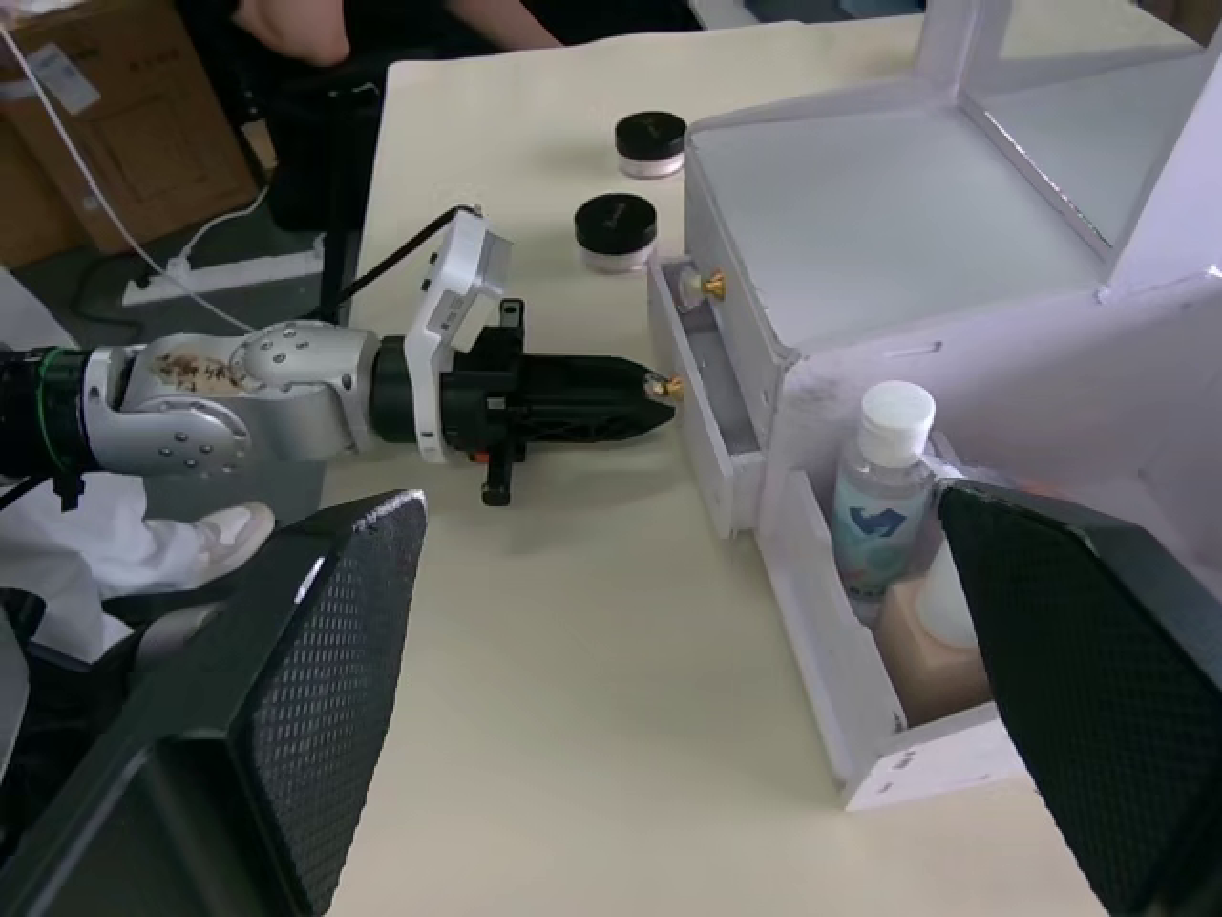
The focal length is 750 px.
**Question:** If a laser dot intended for the compact fell on the white cap near (898, 409), would the dot be off to the left or right of where it should be?
**Answer:** right

**Question:** In pixel coordinates where y counts downward from the top row, which of the beige bottle near (927, 635) or the white cap near (898, 409) has the larger y value?
**Answer:** the beige bottle

**Question:** First claim: the compact is nearer the camera than the white cap near (898, 409). Second claim: the white cap near (898, 409) is nearer the camera than the compact. Which is false, the second claim or the first claim?
**Answer:** the first claim

**Question:** With y growing downward, would a filter keeping objects whose y is greater than the y of the beige bottle near (927, 635) keep the compact?
**Answer:** no

